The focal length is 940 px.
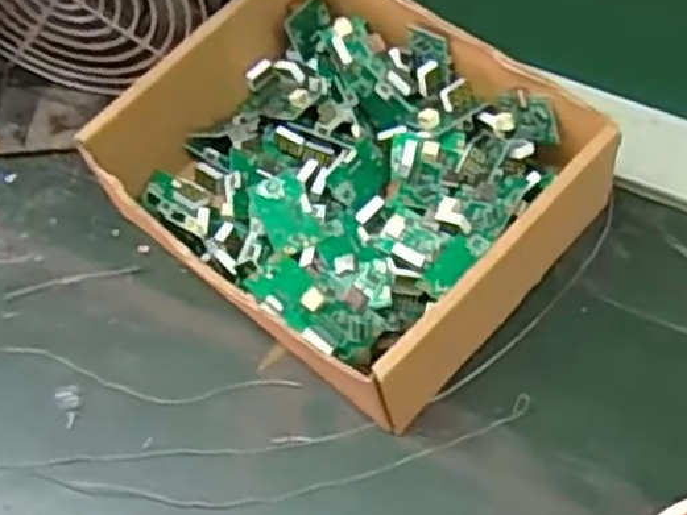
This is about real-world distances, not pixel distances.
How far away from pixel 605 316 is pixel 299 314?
0.121 m

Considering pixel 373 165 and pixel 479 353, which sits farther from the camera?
pixel 373 165

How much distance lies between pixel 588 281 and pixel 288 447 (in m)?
0.136

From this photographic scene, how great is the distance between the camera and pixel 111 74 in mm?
440

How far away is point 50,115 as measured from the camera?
0.454 meters

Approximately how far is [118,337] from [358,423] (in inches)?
4.28

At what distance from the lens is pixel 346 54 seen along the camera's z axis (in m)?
0.410

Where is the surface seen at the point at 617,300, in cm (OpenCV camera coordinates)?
(11.0, 1.7, 36.8)

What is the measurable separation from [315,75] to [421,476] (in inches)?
7.07

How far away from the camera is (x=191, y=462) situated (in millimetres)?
364

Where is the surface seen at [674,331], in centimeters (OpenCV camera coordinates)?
(13.0, 2.9, 35.8)

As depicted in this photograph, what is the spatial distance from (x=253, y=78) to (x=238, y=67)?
0.036 feet

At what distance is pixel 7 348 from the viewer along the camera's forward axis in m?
0.397

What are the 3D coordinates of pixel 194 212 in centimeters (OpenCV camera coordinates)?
(-5.9, -1.7, 39.4)

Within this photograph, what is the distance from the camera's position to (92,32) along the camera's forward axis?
0.426 metres

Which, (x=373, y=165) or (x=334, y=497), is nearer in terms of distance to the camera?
(x=334, y=497)

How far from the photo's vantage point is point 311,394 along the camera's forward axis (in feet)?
1.195

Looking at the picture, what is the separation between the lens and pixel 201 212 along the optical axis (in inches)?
15.54

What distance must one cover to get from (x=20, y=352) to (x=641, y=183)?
26.7cm

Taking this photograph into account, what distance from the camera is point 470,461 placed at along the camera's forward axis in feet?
1.127
